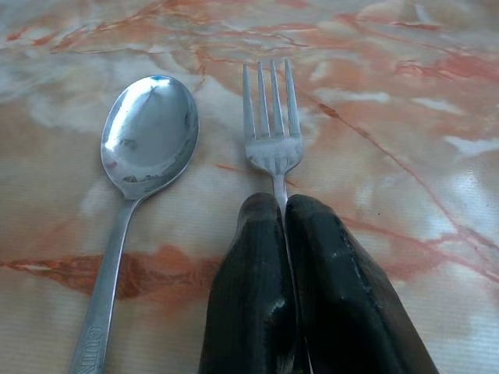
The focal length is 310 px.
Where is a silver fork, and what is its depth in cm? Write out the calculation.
Position in the image: (274, 152)
Edge pixels: (245, 142), (301, 138)
Span in the image = √((301 - 245)² + (142 - 138)²) = 56 px
True span ≈ 2.4 cm
Distance from the camera = focal length × true span / span in the image = 310 × 2.4 / 56 = 13.3 cm
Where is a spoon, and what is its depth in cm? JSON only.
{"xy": [151, 128], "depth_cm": 11.9}
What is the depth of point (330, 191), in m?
0.116
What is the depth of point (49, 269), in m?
0.099
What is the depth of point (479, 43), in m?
0.180
